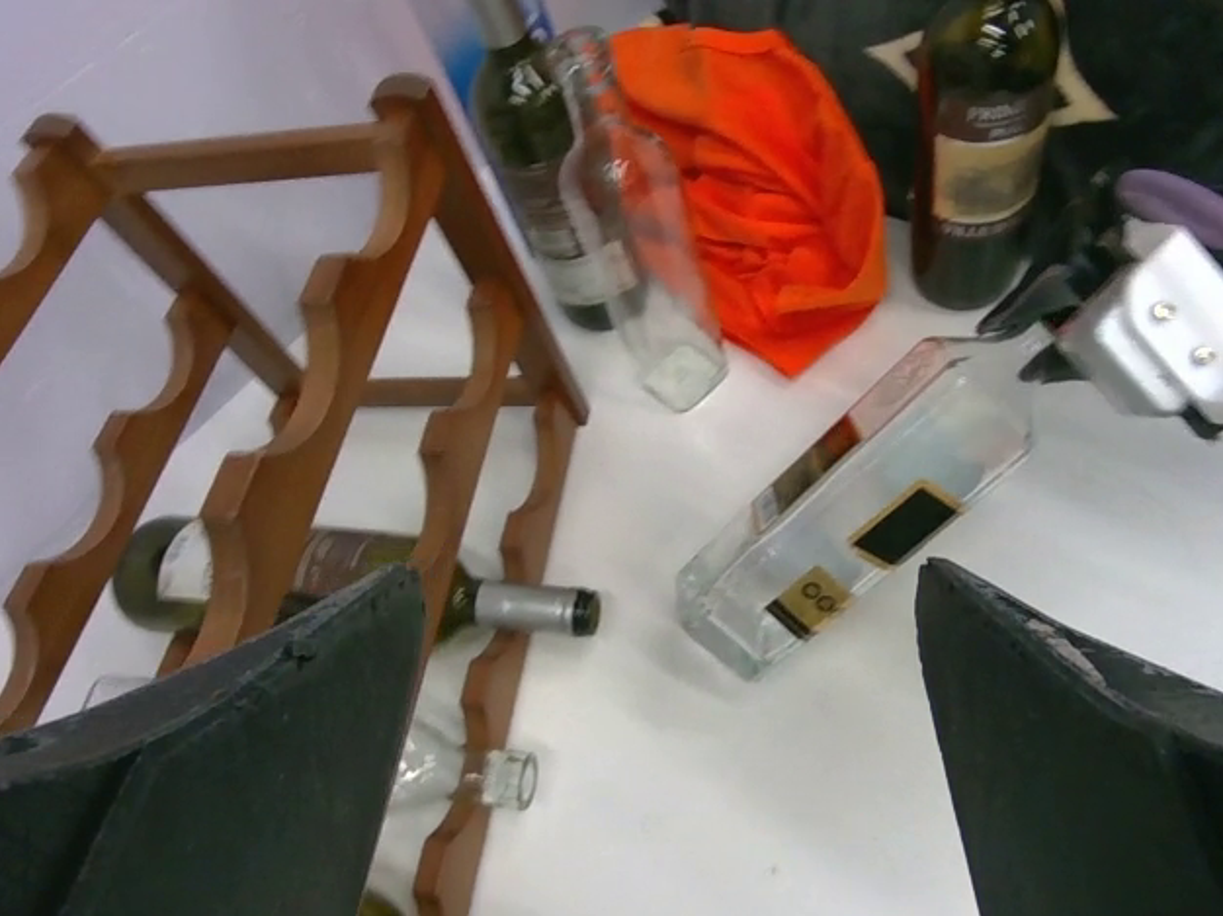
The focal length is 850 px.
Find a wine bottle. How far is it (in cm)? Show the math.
Position in the image: (989, 53)
Edge pixels: (918, 151), (1039, 156)
Size in the image = √((1039 - 918)² + (156 - 151)²) = 121 px
True size ≈ 6.7 cm
Distance from the camera = focal length · true size / size in the image = 850 · 6.7 / 121 = 47.1 cm
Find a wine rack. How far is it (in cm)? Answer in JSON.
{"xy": [86, 180], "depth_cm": 44.5}
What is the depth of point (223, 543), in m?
0.29
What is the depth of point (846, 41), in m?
0.56
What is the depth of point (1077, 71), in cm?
48.2
